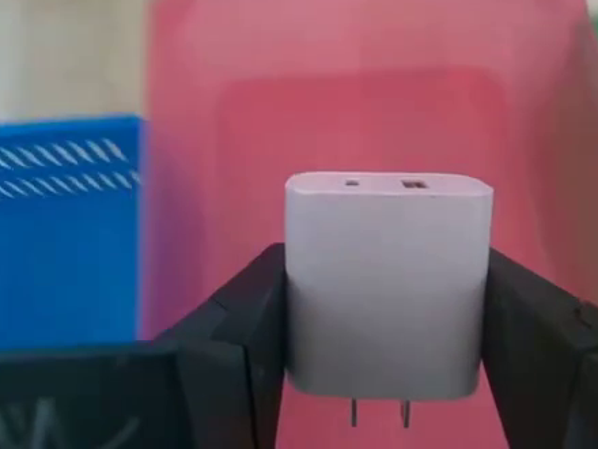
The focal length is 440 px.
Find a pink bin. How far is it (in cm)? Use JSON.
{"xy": [366, 110], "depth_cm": 24.1}
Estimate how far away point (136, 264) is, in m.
0.208
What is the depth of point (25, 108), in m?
0.231
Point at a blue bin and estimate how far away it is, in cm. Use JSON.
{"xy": [19, 225], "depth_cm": 21.0}
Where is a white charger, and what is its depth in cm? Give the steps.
Location: (389, 283)
Opposite edges: (289, 283), (484, 287)
Size in pixels = sqrt((484 - 289)^2 + (287 - 283)^2) = 195 px
True size ≈ 3.9 cm
Depth = focal length * true size / size in pixels = 440 * 3.9 / 195 = 8.8 cm
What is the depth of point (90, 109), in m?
0.232
